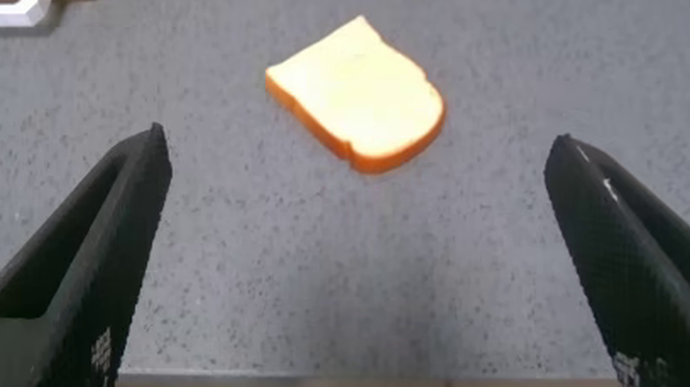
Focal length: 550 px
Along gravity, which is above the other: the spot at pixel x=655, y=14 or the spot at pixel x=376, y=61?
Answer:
spot at pixel x=376, y=61
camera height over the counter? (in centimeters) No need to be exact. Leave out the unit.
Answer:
36
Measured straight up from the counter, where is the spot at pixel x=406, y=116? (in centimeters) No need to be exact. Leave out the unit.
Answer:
2
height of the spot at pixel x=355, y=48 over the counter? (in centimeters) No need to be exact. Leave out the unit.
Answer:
2
